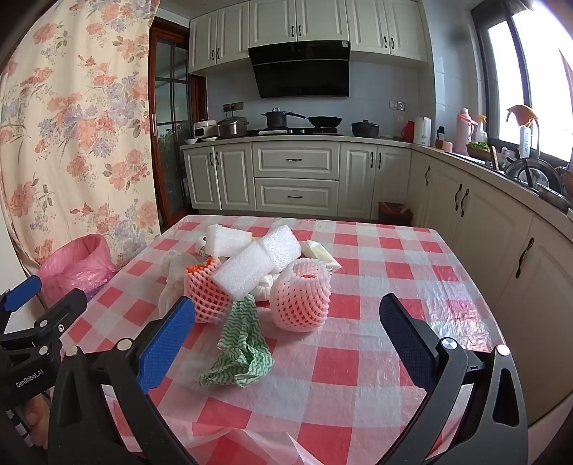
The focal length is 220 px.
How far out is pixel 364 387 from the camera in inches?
8.23

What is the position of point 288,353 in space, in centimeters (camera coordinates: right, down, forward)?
(0.1, 15.6, 26.4)

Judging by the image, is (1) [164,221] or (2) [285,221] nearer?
(2) [285,221]

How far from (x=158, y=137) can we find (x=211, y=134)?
0.563 m

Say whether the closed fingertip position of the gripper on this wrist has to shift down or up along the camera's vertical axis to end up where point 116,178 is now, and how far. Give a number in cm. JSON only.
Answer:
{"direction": "up", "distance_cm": 25.6}

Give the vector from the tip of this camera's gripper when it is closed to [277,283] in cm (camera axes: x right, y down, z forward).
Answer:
(-1.4, 2.0, 13.3)

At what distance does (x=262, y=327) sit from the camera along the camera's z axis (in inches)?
12.00

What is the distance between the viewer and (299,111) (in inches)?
77.54

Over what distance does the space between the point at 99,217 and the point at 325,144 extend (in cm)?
157.9

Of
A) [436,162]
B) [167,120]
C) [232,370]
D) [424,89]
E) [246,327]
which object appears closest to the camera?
[232,370]

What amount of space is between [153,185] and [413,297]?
996 mm

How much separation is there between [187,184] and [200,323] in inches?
89.44

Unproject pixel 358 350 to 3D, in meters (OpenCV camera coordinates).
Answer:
(0.095, 0.155, 0.259)

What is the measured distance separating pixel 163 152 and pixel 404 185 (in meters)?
2.318

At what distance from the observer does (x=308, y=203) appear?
188.7cm

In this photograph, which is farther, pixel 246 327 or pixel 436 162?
pixel 436 162

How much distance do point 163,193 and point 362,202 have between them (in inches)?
74.19

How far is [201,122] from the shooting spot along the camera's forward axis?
1955 millimetres

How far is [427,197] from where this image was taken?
1187 mm

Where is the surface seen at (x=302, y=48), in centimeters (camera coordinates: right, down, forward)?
(12.7, -165.9, 142.2)

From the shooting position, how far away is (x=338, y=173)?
1.707m

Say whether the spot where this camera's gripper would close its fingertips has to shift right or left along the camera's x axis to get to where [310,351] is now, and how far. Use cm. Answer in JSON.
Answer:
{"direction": "right", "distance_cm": 2.9}

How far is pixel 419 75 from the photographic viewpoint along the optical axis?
1468 millimetres

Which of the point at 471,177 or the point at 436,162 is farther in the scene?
the point at 436,162

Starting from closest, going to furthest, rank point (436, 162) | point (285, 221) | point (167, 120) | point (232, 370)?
point (232, 370) < point (285, 221) < point (436, 162) < point (167, 120)

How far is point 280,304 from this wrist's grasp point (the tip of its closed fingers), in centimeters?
13.4

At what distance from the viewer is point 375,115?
183.3cm
